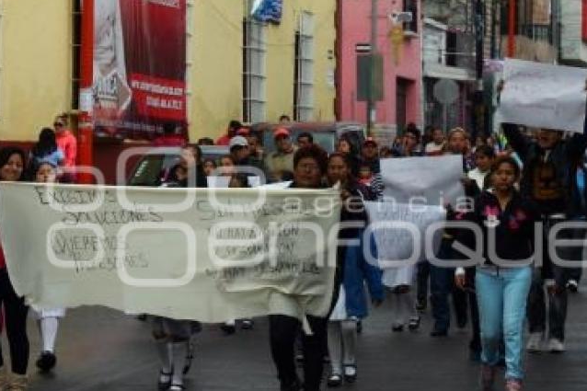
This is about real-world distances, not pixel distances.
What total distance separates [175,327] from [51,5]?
49.4 feet

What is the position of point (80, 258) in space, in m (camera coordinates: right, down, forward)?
(-1.42, 0.42, 11.44)

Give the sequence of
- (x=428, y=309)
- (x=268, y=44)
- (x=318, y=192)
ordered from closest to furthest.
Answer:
(x=318, y=192), (x=428, y=309), (x=268, y=44)

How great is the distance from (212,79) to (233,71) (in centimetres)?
136

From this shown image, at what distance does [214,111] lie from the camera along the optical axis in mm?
33440

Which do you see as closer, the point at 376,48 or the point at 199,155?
the point at 199,155

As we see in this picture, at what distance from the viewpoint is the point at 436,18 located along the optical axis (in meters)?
56.4

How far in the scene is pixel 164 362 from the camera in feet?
38.6

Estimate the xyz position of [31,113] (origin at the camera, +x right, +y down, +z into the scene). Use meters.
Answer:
(-3.88, -1.22, 25.56)

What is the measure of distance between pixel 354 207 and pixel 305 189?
1.61ft

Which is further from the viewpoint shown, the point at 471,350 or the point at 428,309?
the point at 428,309

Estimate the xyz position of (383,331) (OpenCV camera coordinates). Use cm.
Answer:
(82, 124, 1562)

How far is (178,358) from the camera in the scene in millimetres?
11924

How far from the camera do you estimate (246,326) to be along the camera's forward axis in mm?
15960

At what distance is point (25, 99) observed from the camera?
25.3m

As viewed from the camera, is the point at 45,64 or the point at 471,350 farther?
the point at 45,64

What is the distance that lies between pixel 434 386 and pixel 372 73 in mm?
23522

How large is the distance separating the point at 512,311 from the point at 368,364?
2086mm

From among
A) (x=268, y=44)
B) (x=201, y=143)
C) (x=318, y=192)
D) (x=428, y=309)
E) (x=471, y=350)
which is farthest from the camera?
(x=268, y=44)

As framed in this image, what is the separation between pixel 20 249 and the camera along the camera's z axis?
11.2m

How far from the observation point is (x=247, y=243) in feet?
36.5

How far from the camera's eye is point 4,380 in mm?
11314

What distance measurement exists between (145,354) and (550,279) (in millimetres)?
3313
